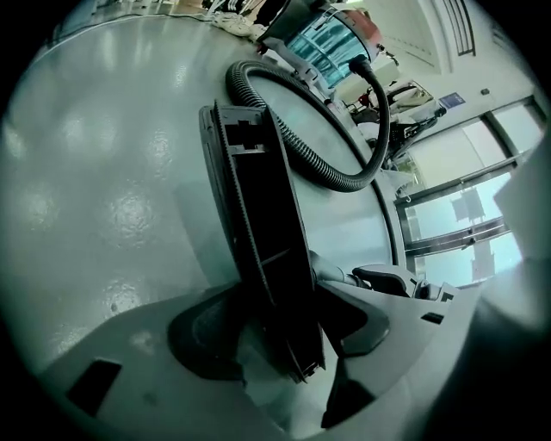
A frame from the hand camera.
what depth is the spot at [349, 201] at
(in cm) Number only.
31
Pick the farther one: the spot at [292, 147] or the spot at [172, 195].
spot at [292, 147]
I'd like to know which is nearer the camera: the spot at [364, 250] or the spot at [328, 227].
spot at [328, 227]
Between the spot at [349, 201] and the spot at [327, 213], what's the distance in cm? Number only.
13
From this vantage point, how far off is the spot at [371, 267] in cm? Number only.
19
